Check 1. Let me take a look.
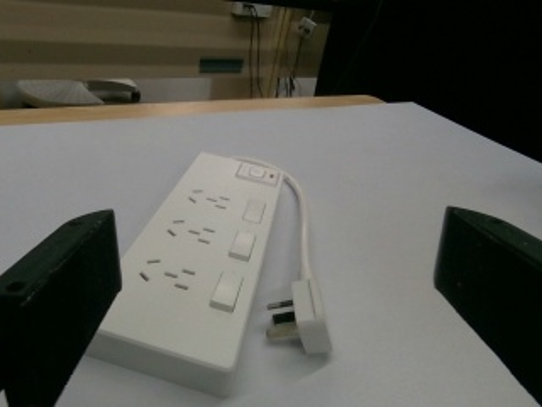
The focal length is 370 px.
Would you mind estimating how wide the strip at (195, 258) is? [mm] 83 millimetres.
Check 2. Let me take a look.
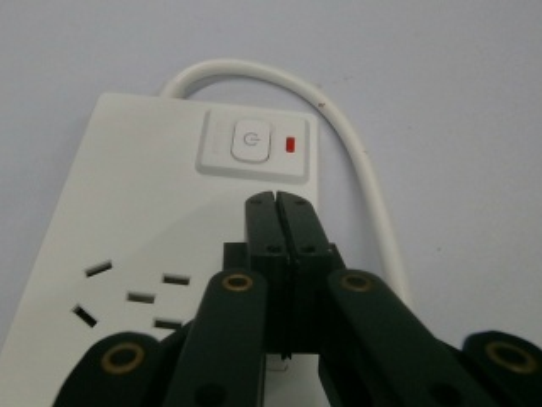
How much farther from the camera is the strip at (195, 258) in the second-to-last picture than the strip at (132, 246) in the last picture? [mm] 127 millimetres.
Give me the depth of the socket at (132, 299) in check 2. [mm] 105 millimetres.
